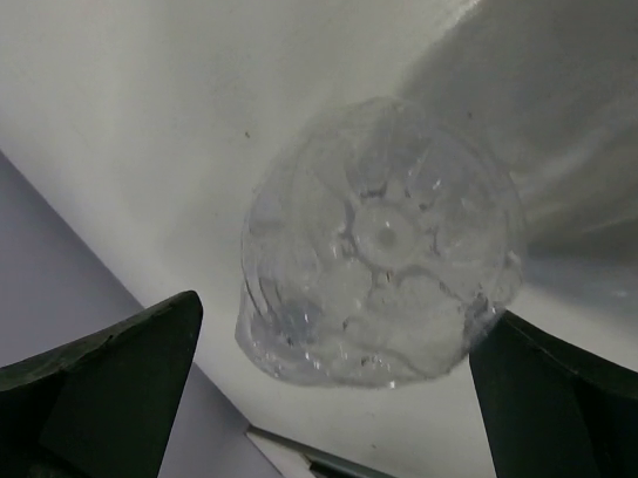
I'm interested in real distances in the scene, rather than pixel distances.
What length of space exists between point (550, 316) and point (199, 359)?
1.789 feet

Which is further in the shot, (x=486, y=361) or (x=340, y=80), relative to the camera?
(x=340, y=80)

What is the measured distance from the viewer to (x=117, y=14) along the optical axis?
21.2cm

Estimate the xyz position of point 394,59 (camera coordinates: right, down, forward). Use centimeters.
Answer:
(2.1, -5.0, 12.8)

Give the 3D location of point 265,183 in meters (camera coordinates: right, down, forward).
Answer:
(-0.025, -0.026, 0.217)

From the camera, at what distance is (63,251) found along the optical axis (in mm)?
666

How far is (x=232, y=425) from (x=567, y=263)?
2.246 feet

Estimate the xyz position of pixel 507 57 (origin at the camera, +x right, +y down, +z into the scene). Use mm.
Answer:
(45, -43, 107)

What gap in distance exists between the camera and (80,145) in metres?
0.377

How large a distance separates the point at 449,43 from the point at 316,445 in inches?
18.77

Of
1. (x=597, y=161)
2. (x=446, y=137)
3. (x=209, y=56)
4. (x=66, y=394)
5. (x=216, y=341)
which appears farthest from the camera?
(x=216, y=341)

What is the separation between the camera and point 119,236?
0.481 m

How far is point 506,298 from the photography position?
156 millimetres

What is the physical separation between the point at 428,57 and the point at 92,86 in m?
0.235

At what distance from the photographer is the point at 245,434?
0.716 m

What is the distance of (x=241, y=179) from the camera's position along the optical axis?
231mm

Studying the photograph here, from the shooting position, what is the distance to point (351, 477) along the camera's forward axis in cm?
45.9

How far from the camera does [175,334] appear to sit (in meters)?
0.133

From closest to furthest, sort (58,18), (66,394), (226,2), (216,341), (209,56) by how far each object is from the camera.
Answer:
(66,394), (226,2), (209,56), (58,18), (216,341)

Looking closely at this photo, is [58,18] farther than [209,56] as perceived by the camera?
Yes

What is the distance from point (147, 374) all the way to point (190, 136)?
151 millimetres

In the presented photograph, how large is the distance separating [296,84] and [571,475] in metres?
0.138

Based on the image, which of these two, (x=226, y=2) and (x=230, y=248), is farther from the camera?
(x=230, y=248)
